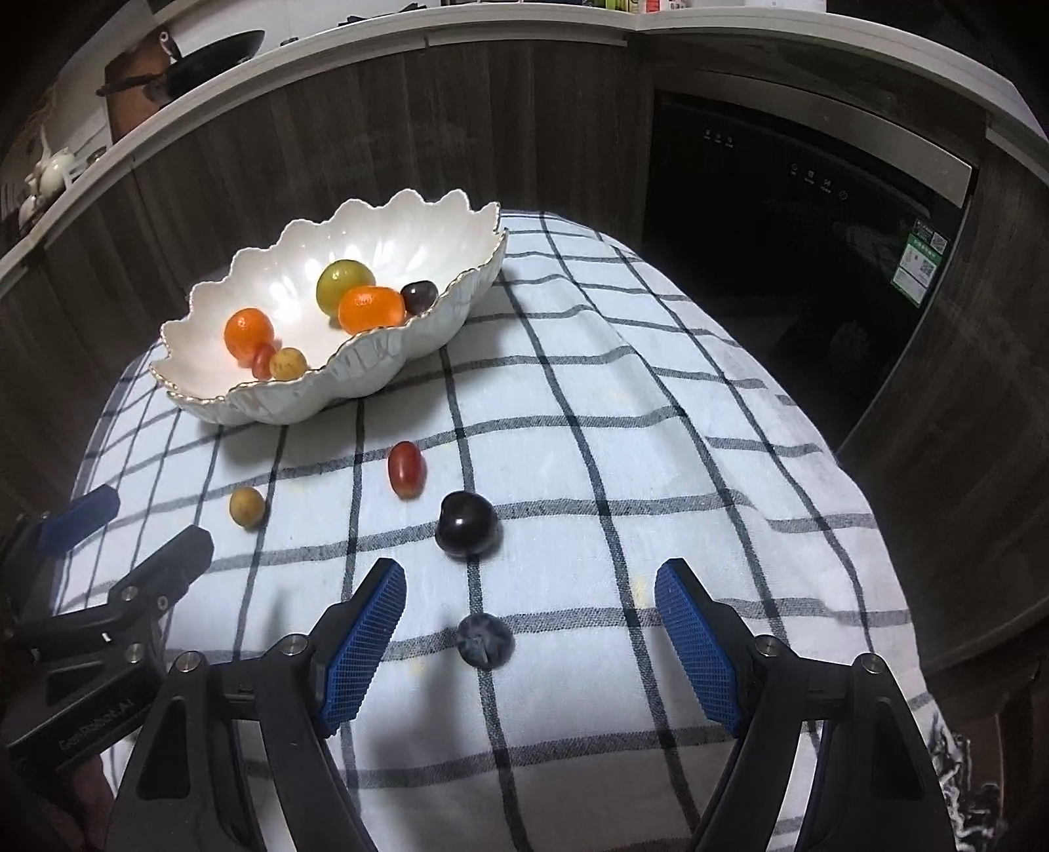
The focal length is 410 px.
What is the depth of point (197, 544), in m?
0.109
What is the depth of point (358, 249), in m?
0.330
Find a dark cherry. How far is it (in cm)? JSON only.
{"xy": [467, 525], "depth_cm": 16.0}
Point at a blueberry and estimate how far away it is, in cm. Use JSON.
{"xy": [482, 637], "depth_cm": 13.7}
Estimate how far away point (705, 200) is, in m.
0.522
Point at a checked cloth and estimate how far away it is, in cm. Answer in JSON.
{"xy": [624, 439], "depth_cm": 20.4}
